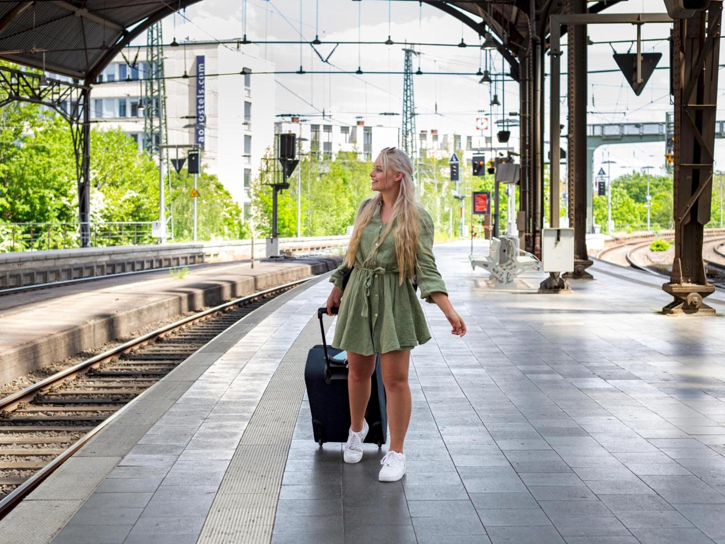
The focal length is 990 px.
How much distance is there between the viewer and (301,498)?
16.6ft

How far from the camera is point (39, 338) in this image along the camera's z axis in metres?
12.8

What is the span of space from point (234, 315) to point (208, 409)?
12801mm

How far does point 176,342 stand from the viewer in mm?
15832

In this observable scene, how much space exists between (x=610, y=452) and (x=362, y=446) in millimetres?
1532

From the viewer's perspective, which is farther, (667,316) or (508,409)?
(667,316)

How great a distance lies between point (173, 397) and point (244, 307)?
14.4 meters

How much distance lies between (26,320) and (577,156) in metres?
14.7

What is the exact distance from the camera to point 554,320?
14.8 m

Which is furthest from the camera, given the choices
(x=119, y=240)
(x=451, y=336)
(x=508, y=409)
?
(x=119, y=240)

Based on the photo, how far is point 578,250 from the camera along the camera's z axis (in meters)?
26.0

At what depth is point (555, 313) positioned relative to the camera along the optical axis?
52.1ft

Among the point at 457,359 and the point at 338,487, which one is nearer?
the point at 338,487

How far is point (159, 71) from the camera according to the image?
1999 inches

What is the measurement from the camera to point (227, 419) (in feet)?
23.5

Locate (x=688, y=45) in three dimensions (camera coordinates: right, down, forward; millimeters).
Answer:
(4864, -3381, 14873)

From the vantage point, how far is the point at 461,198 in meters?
66.0

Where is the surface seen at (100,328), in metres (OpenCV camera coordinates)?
(-4.07, 0.88, 15.41)

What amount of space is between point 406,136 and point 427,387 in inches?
2275

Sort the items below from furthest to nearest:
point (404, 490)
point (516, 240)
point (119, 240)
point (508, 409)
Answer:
point (119, 240) > point (516, 240) > point (508, 409) > point (404, 490)

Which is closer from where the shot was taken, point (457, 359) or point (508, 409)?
point (508, 409)

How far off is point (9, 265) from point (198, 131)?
168 feet

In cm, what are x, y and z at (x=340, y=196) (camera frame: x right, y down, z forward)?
(-167, -567, 7511)
